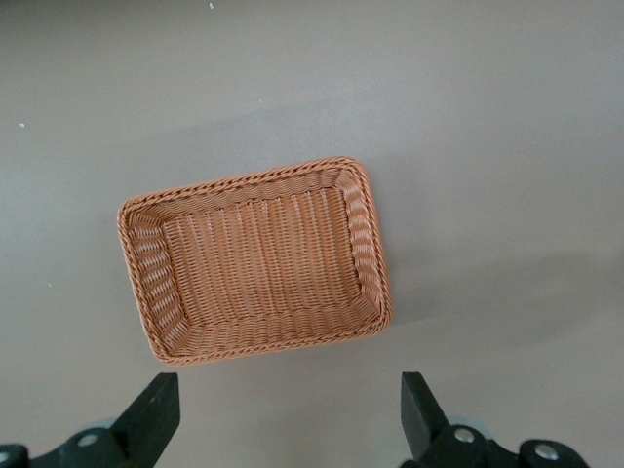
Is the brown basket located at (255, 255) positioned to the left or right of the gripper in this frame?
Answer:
Left!
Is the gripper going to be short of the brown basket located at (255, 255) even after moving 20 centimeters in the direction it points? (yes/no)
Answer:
yes
